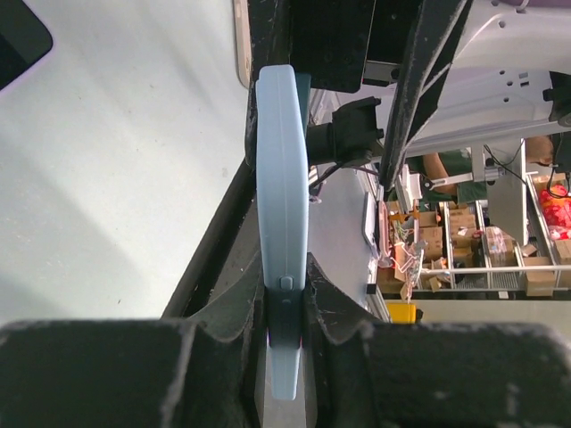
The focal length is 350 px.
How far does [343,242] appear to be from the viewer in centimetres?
75.5

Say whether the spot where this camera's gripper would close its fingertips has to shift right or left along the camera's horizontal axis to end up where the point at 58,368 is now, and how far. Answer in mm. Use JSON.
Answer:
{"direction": "left", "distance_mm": 19}

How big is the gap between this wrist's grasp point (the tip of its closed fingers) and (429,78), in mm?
108

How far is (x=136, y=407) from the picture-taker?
0.096ft

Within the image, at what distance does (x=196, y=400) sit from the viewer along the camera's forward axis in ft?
0.141

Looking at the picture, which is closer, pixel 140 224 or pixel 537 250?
pixel 140 224

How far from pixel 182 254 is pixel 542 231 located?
4717 mm

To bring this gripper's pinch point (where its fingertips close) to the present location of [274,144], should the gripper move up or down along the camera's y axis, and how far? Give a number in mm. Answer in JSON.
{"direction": "up", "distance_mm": 35}

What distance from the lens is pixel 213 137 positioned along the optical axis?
389mm

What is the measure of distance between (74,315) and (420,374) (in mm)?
260

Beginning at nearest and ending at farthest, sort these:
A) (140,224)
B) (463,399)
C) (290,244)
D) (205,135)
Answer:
(463,399), (290,244), (140,224), (205,135)

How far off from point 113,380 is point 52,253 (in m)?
0.237

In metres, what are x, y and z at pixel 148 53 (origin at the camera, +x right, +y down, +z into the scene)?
(-0.127, -0.149, 0.314)

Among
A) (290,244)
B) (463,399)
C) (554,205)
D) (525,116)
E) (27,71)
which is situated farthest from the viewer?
(554,205)

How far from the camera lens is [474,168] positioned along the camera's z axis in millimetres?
999

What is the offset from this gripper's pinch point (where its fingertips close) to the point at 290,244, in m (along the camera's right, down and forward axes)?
(0.002, -0.011, -0.061)

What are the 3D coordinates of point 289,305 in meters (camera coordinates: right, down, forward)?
(0.000, 0.026, 0.102)

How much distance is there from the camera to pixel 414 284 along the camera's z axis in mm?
4080

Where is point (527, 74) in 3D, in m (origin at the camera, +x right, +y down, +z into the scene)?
(0.266, -0.158, 0.383)

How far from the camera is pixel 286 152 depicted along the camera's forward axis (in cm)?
8.4

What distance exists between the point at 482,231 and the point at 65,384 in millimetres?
4754

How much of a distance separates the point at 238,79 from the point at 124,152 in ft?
0.717

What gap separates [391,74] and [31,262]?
0.242m

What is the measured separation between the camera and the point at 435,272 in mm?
4210

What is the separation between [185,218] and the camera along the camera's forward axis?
337 mm

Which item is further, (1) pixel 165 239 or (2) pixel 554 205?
(2) pixel 554 205

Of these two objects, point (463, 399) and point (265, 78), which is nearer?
point (463, 399)
